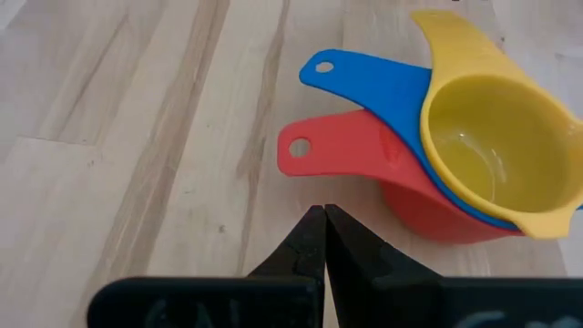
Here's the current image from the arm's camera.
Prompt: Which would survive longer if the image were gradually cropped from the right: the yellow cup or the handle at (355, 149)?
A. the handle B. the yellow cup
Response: A.

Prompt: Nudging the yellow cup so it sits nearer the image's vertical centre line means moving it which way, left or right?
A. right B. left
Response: B.

